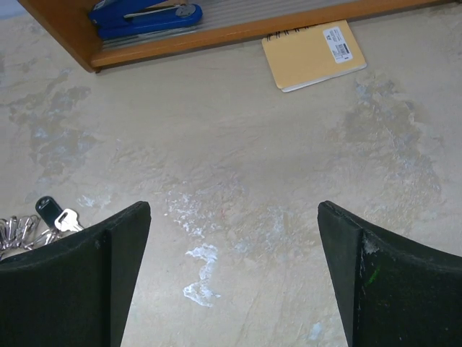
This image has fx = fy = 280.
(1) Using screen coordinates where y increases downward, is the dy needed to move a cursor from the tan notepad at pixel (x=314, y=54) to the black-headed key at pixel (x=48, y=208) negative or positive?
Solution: Positive
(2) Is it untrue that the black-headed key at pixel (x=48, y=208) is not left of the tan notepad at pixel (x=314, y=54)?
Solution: Yes
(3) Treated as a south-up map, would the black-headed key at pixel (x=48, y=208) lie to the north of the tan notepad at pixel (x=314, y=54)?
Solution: Yes
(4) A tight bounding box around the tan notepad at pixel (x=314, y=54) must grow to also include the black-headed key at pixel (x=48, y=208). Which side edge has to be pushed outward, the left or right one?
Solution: Left
